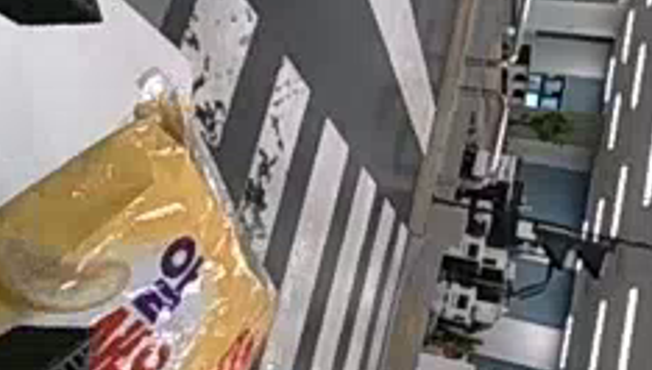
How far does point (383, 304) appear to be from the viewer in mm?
5849

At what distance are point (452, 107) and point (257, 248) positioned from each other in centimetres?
451.1

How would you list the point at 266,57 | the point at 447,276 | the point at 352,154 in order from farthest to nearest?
the point at 447,276
the point at 352,154
the point at 266,57

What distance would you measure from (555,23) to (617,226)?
6.014 metres

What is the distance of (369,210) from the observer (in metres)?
4.579

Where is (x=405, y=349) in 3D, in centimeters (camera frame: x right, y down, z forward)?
(90.9, 189.4, 700.6)

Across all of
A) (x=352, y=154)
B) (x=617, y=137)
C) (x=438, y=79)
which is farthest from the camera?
(x=617, y=137)

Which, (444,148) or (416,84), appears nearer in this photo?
(416,84)

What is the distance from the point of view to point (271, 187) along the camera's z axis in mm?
2740

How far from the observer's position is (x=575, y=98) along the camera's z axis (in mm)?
13983

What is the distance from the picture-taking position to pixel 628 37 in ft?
41.070

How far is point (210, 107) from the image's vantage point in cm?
210.0

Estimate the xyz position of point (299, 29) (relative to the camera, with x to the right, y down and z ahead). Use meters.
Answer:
(-0.121, -0.705, 2.715)

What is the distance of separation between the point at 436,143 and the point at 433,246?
4.863 ft

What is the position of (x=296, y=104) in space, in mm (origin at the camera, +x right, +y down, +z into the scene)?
(-140, -382, 2848)

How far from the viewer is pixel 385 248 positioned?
544.6 centimetres

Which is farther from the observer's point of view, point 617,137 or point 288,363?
point 617,137

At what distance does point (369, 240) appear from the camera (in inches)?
187.23

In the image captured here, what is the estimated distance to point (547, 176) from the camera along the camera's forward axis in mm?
13944

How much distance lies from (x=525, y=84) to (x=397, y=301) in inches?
355.10

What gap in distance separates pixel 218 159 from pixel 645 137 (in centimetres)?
854.8

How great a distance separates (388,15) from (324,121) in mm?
1244
